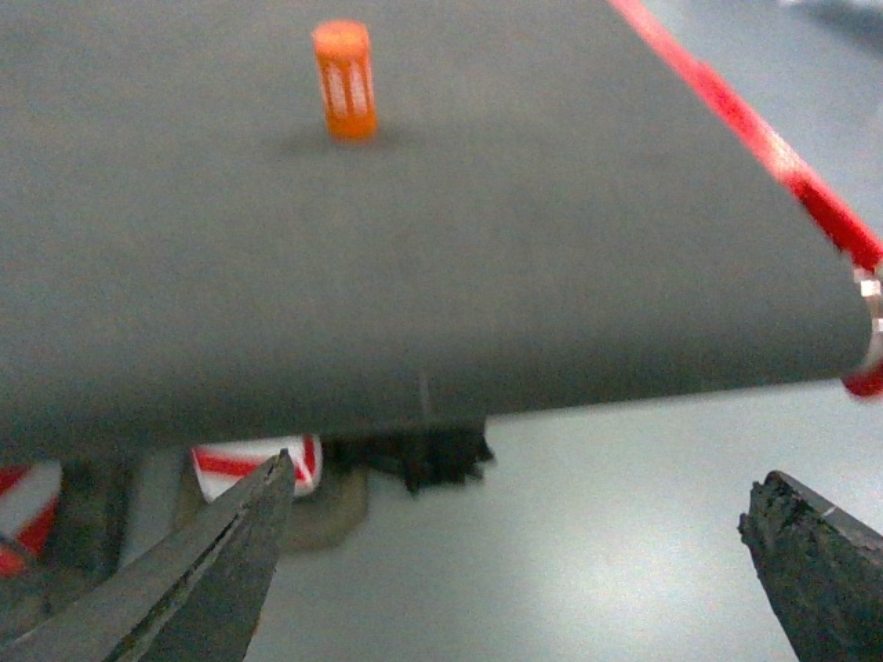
Suppose you drive the end effector forward by 0.2 m. Would you still come up short of the cap at pixel (341,39)?
A. No
B. Yes
Answer:
B.
In which lateral direction, left or right, does the cap at pixel (341,39) sit relative to the gripper?
A. left
B. right
Answer:
A.
